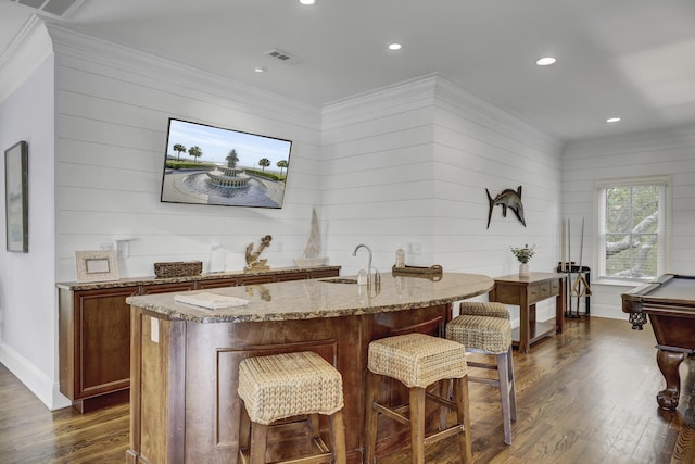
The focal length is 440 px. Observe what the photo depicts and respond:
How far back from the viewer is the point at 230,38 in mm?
3475

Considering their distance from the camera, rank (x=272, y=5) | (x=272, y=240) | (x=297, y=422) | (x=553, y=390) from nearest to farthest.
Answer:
(x=297, y=422), (x=272, y=5), (x=553, y=390), (x=272, y=240)

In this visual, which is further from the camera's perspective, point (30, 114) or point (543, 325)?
point (543, 325)

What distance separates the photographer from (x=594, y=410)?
3.20 m

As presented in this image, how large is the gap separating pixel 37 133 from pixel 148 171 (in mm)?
870

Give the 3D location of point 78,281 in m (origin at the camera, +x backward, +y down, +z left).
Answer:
(-3.22, 0.36, 1.96)

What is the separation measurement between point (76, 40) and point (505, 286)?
4645 mm

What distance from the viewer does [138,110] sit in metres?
3.74

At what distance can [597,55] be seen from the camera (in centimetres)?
375

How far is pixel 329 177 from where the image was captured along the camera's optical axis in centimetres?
527

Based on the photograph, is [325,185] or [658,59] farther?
[325,185]

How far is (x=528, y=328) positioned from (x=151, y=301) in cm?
392

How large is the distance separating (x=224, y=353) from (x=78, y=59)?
2760 millimetres

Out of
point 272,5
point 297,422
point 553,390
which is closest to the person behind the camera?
point 297,422

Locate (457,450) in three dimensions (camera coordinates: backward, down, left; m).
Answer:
(-2.59, 1.28, -0.65)

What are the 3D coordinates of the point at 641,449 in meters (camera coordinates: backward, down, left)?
(-2.62, 1.29, -1.74)

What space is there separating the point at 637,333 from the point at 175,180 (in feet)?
19.2

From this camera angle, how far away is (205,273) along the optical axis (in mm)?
4082

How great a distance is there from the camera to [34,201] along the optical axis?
11.8ft

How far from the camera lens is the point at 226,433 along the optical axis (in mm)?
2037

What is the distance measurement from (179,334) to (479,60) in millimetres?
3321

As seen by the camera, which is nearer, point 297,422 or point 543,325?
point 297,422

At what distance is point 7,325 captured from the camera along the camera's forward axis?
13.9 ft
